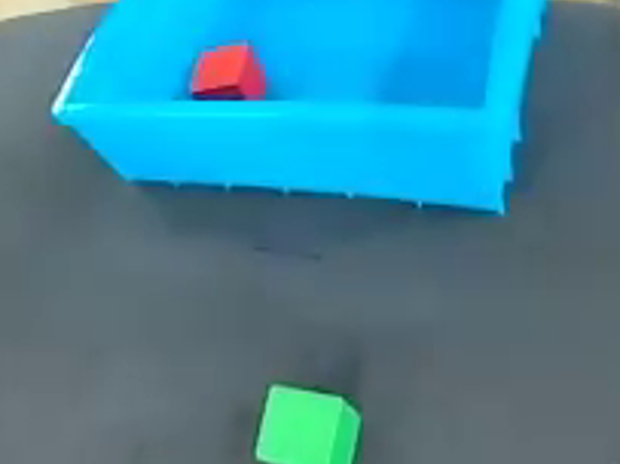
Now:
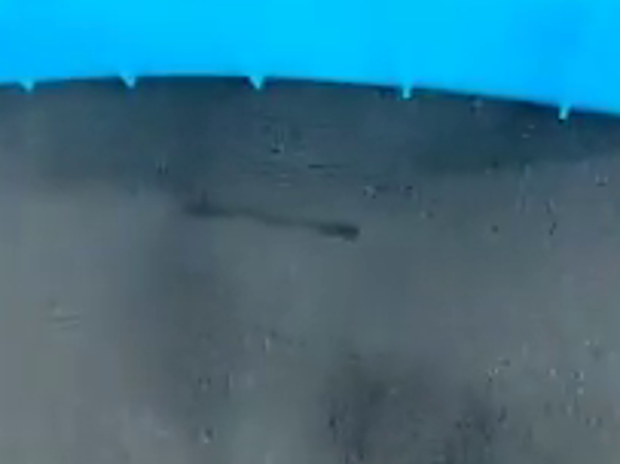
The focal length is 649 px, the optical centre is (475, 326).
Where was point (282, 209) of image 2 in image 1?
[295, 248]
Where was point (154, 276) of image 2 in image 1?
[236, 274]
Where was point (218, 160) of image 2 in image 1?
[271, 226]
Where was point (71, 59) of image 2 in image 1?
[206, 174]
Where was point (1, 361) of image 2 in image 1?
[156, 308]
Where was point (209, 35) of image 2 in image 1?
[268, 170]
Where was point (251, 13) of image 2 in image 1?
[283, 162]
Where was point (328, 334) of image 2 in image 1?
[307, 300]
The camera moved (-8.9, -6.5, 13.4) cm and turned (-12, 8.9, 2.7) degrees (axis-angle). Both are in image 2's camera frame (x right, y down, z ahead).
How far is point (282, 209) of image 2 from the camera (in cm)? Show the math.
Match in image 1: (295, 248)
Lens distortion: too large to triangulate
Estimated depth ≈ 12.7 cm
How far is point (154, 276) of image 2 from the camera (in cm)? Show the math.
Match in image 1: (236, 274)
Lens distortion: too large to triangulate
Estimated depth ≈ 12.4 cm
